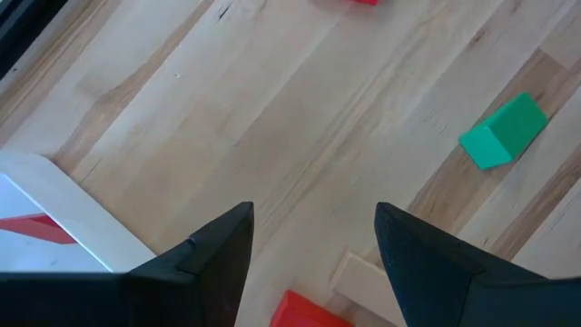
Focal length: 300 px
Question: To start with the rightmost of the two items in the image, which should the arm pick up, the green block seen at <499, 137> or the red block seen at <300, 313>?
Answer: the green block

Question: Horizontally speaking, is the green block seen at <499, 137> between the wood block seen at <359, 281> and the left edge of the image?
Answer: no

